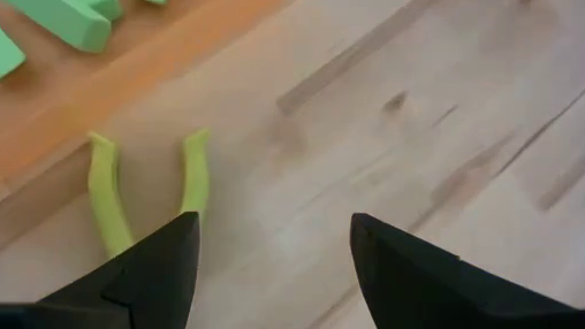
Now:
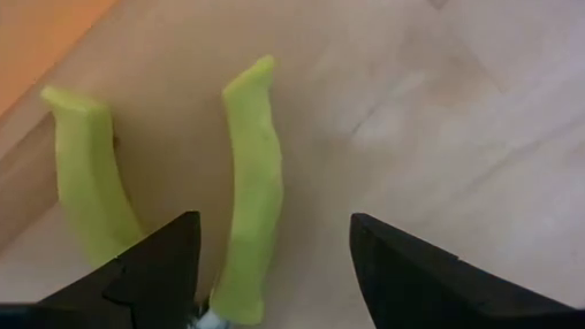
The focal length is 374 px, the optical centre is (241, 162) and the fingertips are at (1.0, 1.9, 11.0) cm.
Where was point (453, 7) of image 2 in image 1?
[295, 116]
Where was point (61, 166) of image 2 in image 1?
[93, 174]
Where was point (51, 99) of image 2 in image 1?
[93, 136]
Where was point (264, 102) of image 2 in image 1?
[203, 151]
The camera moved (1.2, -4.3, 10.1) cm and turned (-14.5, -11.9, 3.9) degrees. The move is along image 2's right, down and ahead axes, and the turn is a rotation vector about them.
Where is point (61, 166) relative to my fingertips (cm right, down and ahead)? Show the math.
Match in image 1: (93, 174)
Lens distortion: small
Corrected for the turn = (93, 174) rotated by (14.5, 11.9, -3.9) degrees = (173, 87)
Shift in x = 173 - 61 = 112 px
Pixels from centre = 173 - 241 = -68 px
Depth = (focal length * move right - pixels from centre * move ahead) / shift = (374 * 1.2 - (-68) * 10.1) / 112 = (448.8 - (-686.8)) / 112 = 1135.6 / 112 = 10.1 cm
Right of the camera = (x - centre x) * depth / focal length = (61 - 241) * 10.1 / 374 = -4.9 cm
Down from the camera = (y - centre y) * depth / focal length = (166 - 162) * 10.1 / 374 = 0.1 cm
From the fingertips = (right, down, depth) - fingertips = (-4.9, 0.1, 10.1) - (1.0, 1.9, 11.0) = (-5.9, -1.8, -0.9) cm
Between the fingers? no
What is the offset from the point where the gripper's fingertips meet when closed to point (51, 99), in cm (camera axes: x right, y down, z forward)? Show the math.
Match in image 1: (93, 136)
Lens distortion: small
Corrected for the turn = (93, 136) rotated by (14.5, 11.9, -3.9) degrees = (168, 49)
Shift in x = 168 - 51 = 117 px
Pixels from centre = 168 - 241 = -73 px
Depth = (focal length * move right - pixels from centre * move ahead) / shift = (374 * 1.2 - (-73) * 10.1) / 117 = (448.8 - (-737.3)) / 117 = 1186.1 / 117 = 10.1 cm
Right of the camera = (x - centre x) * depth / focal length = (51 - 241) * 10.1 / 374 = -5.1 cm
Down from the camera = (y - centre y) * depth / focal length = (99 - 162) * 10.1 / 374 = -1.7 cm
From the fingertips = (right, down, depth) - fingertips = (-5.1, -1.7, 10.1) - (1.0, 1.9, 11.0) = (-6.1, -3.6, -0.9) cm
Between the fingers? no
